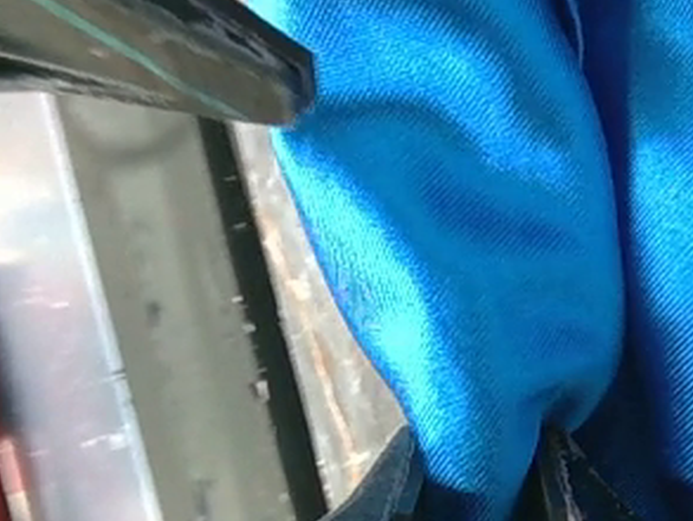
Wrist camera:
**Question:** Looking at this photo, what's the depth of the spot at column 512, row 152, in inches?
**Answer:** I'd say 4.6 in.

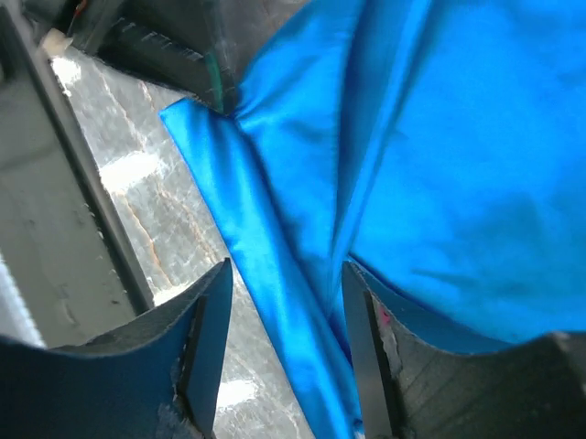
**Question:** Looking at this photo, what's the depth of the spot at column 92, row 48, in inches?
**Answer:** I'd say 6.0 in.

